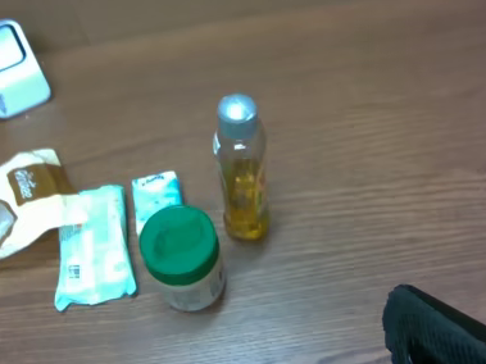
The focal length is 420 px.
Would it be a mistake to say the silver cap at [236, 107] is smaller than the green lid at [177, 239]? no
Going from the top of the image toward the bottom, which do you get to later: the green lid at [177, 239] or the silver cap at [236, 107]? the green lid
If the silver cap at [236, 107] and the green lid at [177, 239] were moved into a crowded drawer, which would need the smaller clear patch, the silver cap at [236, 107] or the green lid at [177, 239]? the silver cap
